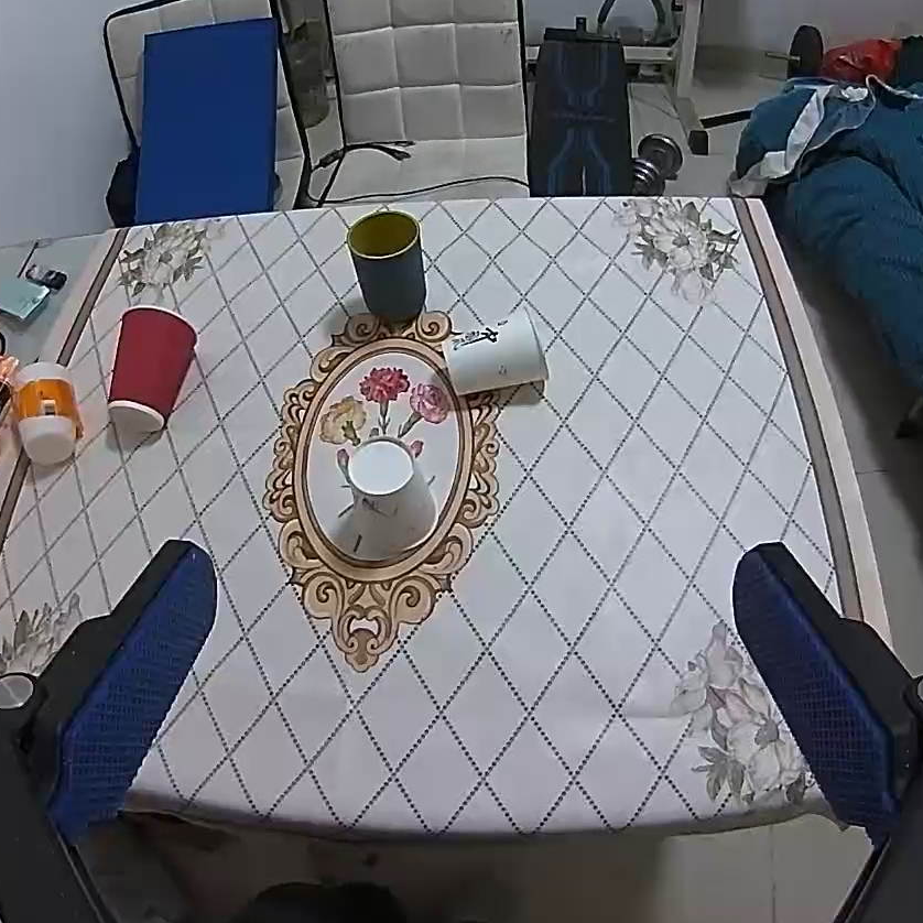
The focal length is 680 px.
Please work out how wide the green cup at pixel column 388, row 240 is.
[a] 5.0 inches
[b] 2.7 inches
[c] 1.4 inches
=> b
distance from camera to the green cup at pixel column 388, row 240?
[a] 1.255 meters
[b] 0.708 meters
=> b
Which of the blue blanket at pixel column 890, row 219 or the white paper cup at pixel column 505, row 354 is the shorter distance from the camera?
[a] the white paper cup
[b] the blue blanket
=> a
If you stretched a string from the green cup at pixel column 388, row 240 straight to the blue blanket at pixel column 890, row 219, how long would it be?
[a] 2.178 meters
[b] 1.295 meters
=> b
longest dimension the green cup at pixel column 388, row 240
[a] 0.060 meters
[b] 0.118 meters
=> b
